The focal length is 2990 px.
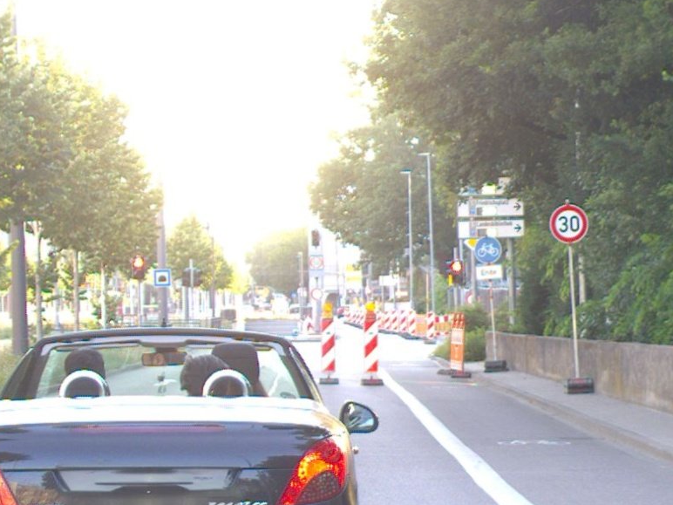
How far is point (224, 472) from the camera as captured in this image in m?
11.4

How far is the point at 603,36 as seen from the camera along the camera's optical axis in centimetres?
4510

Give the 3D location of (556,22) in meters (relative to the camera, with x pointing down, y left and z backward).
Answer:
(-3.90, -3.74, -50.81)

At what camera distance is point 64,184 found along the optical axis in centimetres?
5792

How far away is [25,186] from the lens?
57369 millimetres

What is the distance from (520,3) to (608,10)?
2305mm

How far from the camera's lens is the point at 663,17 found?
148 ft

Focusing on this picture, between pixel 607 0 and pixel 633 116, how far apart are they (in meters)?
1.98

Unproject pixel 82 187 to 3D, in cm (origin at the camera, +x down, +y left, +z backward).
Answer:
(-126, 490, -5794)

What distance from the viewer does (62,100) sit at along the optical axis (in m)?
57.3

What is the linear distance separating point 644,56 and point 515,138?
16016mm

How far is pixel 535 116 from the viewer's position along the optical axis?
60.9 metres

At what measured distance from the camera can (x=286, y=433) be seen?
1158cm

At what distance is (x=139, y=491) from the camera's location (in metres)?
11.3

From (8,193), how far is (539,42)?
12369 millimetres

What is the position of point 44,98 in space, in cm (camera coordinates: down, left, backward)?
(-291, 553, -5693)
